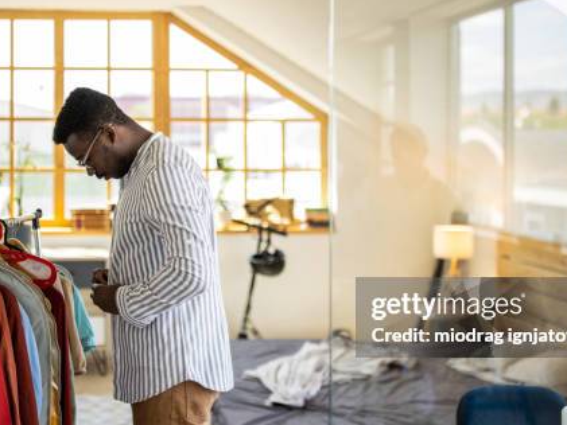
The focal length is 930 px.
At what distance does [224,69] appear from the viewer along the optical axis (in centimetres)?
696

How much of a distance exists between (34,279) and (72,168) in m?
4.50

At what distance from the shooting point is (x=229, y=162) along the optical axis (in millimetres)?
6927

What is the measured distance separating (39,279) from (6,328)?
0.35m

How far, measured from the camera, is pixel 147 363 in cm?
235

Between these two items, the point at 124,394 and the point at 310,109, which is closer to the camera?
the point at 124,394

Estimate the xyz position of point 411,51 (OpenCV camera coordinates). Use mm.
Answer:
(352, -443, 2552)

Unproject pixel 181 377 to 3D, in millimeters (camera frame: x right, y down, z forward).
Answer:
(-260, 418, 2339)

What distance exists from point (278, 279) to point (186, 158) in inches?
171

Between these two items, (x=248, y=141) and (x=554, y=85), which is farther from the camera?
(x=248, y=141)

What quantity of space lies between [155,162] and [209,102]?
468 centimetres

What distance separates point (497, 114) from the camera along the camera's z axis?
2.50 meters

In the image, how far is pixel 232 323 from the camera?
6.65 meters

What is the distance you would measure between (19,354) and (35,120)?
4.89m

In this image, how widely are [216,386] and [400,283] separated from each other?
0.58m

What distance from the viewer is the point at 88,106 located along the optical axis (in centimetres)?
241

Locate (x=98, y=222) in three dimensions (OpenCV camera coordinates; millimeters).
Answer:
(-1327, 73, 6649)

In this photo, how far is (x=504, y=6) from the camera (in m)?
2.51

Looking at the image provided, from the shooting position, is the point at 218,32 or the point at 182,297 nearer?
the point at 182,297

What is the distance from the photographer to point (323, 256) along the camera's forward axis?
22.2ft

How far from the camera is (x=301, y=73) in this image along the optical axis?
6.60m
